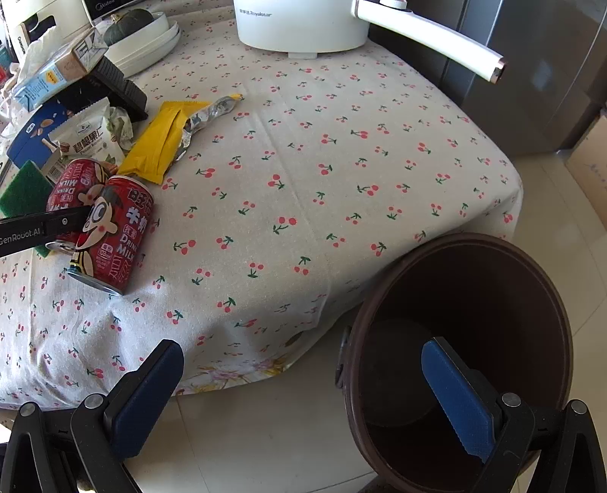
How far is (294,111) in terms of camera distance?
0.883ft

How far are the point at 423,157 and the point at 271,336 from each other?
0.228 metres

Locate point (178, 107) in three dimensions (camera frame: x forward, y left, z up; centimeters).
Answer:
(24.6, 13.9, 16.1)

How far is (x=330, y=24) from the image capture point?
0.918 feet

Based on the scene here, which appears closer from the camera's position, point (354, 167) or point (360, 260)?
point (360, 260)

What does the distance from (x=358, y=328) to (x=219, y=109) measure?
26.5 cm

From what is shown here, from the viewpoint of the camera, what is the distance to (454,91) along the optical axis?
38.0 centimetres

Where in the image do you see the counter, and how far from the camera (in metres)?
[342, 159], 0.235 metres

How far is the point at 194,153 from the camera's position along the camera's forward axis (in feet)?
0.790

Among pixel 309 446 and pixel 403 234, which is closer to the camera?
pixel 403 234

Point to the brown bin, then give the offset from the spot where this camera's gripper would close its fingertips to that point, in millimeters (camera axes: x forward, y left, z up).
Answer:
[531,273], offset (96, -251, 14)

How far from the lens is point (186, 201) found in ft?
0.703

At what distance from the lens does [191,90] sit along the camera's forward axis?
29.7 centimetres

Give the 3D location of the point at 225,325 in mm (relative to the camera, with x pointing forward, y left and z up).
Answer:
(182, 55, -51)

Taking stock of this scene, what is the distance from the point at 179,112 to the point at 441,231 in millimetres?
279

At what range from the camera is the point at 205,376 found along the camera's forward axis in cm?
30.4

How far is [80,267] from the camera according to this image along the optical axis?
0.148 metres

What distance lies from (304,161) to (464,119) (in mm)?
235

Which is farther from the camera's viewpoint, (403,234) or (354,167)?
(354,167)
